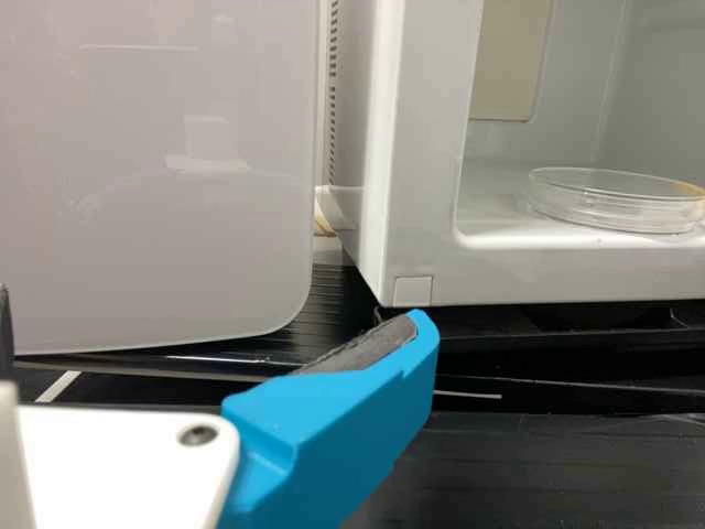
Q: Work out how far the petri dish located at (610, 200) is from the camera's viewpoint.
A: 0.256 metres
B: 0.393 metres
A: A
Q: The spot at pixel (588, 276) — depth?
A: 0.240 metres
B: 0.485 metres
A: A
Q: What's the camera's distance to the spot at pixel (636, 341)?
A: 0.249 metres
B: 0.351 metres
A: A
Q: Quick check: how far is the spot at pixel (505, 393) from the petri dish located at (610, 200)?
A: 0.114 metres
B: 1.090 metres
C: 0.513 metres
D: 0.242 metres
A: A
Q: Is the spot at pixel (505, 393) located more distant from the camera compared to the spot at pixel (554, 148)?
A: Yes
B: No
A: B
